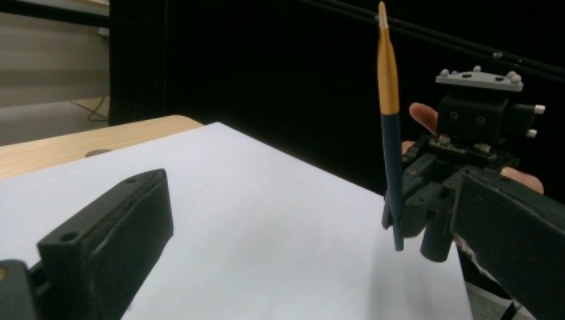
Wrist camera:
> Which is closer to the camera if you compare the pencil seen at (389, 120) and the point at (143, 16)?
A) the point at (143, 16)
B) the pencil seen at (389, 120)
B
> How far does the camera sit from the point at (344, 164)?
A) 225 inches
B) 105 inches
C) 23 inches
D) 49 inches
D
> Give me the depth of the point at (44, 80).
A) 33 inches
B) 53 inches
B
> How much farther than the point at (480, 107) is the point at (467, 48) from the camera?
A) 15 inches
B) 29 inches
B
